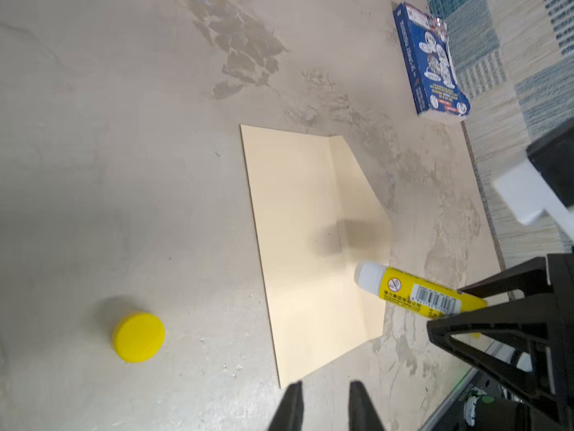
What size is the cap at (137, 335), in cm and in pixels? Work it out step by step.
True span: about 2.8 cm
Edges: (123, 316), (153, 356)
Apparent span = sqrt((153 - 123)^2 + (356 - 316)^2) = 50 px
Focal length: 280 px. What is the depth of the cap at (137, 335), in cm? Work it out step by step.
Distance from the camera = focal length * true span / apparent span = 280 * 2.8 / 50 = 15.7 cm
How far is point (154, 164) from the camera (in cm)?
20.8
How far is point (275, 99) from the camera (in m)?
0.295
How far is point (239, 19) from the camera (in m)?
0.289
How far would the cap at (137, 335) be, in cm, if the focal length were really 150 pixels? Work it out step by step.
Distance from the camera = focal length * true span / apparent span = 150 * 2.8 / 50 = 8.4 cm
